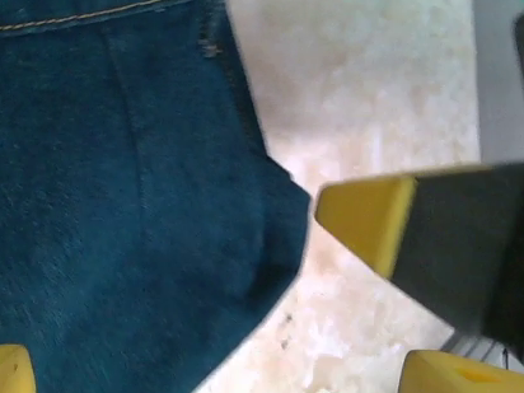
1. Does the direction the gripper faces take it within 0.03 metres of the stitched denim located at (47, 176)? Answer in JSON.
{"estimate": false}
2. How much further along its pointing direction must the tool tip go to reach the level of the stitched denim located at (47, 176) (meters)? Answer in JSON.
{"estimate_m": 0.074}
